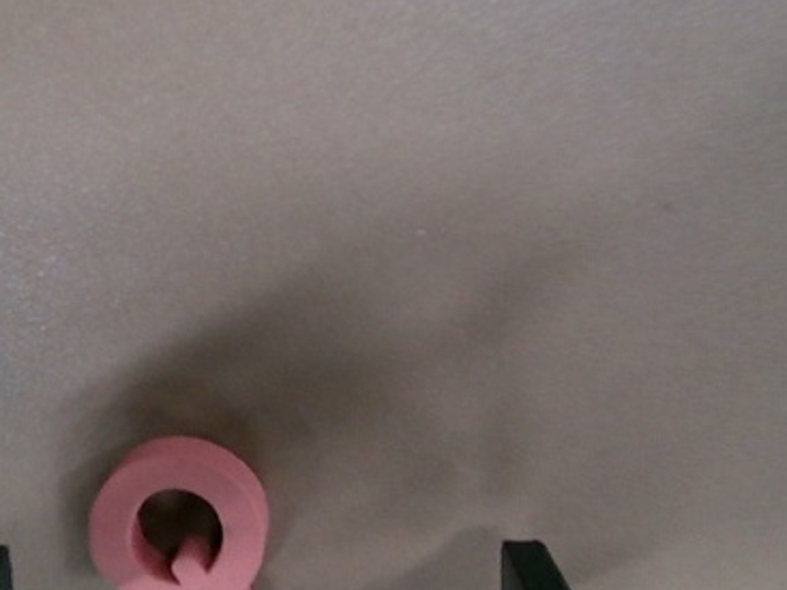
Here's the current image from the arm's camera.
**Question:** So is the pink letter at (181, 537) left of the fingers, or right of them?
**Answer:** left

